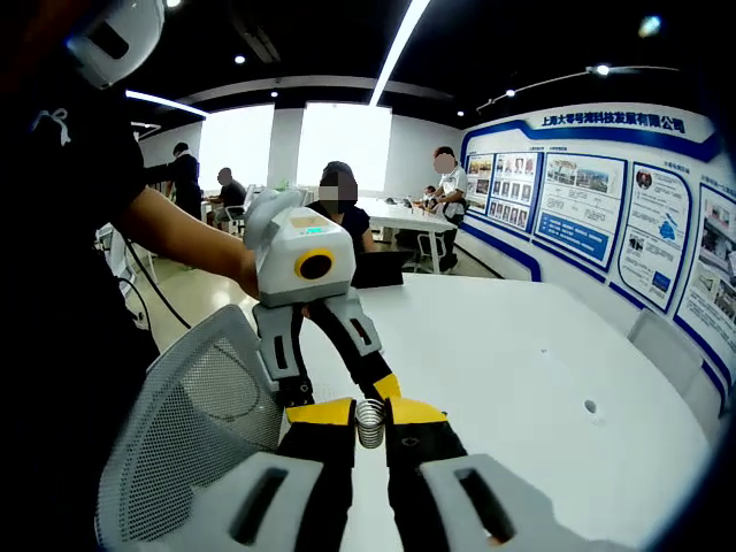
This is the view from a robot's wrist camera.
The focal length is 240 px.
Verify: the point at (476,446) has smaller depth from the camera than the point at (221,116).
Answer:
Yep.
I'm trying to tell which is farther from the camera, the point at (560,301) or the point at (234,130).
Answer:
The point at (234,130).
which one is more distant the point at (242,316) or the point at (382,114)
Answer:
The point at (382,114).
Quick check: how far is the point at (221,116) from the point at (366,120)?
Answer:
10.2 ft.
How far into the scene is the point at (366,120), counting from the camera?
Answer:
12.7 ft.
